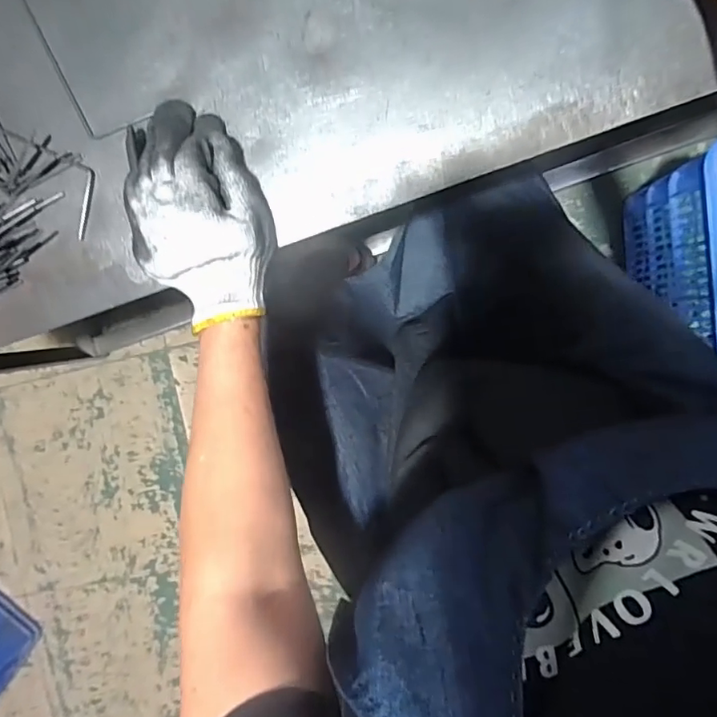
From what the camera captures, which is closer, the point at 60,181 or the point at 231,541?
the point at 231,541

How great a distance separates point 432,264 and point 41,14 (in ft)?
1.520

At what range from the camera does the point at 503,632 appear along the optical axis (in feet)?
0.697

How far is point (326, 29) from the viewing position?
375 mm

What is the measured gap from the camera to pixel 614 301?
0.458 metres

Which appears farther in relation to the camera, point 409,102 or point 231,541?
point 409,102

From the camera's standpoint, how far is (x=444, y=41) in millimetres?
371

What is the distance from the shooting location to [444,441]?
1.296 feet

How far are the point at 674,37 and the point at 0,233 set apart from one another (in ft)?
1.693

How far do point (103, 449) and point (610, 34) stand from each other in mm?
1213

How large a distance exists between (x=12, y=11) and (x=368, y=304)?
0.477m

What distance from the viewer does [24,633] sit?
1.213 m

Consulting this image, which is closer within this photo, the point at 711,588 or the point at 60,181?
the point at 711,588

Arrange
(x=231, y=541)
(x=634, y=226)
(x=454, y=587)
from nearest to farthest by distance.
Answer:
1. (x=454, y=587)
2. (x=231, y=541)
3. (x=634, y=226)

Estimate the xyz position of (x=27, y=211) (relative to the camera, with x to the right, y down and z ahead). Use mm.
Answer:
(-271, -120, 406)

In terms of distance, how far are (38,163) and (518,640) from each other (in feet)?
1.494

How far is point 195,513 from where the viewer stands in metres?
0.308

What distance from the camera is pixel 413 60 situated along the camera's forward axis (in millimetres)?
374

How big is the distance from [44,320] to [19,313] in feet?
0.082

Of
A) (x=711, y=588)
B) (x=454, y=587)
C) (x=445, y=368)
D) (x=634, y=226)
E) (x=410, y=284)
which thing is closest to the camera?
(x=711, y=588)

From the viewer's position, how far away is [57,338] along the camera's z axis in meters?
1.171

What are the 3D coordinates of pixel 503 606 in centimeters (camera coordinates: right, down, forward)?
(5.6, 9.7, 22.0)

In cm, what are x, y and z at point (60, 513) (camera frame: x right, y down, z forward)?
(-72.2, 37.0, 124.6)
